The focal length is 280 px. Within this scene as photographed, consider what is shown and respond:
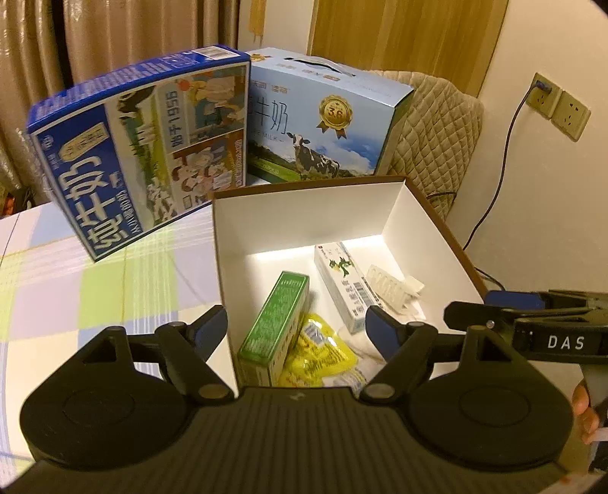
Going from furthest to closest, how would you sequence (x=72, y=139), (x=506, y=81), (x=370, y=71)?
(x=506, y=81), (x=370, y=71), (x=72, y=139)

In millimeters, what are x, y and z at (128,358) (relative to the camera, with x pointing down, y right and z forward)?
(34, -48, 66)

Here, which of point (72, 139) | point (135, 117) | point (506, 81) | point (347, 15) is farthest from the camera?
point (506, 81)

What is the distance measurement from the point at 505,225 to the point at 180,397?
82.6 cm

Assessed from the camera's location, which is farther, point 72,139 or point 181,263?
point 181,263

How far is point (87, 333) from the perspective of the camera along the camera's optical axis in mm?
271

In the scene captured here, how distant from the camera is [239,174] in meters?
0.44

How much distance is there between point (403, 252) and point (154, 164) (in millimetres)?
354

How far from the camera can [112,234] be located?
33.3 centimetres

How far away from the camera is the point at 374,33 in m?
0.41

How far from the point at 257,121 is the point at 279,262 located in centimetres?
22.0

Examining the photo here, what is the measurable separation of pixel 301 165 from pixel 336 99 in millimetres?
124

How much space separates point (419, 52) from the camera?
0.46 meters

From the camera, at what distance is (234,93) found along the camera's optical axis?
32.6cm

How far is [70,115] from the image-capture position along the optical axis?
0.20 meters

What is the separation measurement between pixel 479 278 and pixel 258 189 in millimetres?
256

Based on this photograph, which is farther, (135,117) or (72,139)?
(135,117)

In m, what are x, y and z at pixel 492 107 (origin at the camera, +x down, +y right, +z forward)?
(-0.357, 0.518, 0.562)

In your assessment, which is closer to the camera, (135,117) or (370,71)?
(135,117)

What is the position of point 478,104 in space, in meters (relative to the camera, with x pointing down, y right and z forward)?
(-0.354, 0.465, 0.560)

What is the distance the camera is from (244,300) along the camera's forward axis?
33.6 cm

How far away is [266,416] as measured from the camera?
0.172 ft

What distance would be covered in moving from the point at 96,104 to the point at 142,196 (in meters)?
0.15
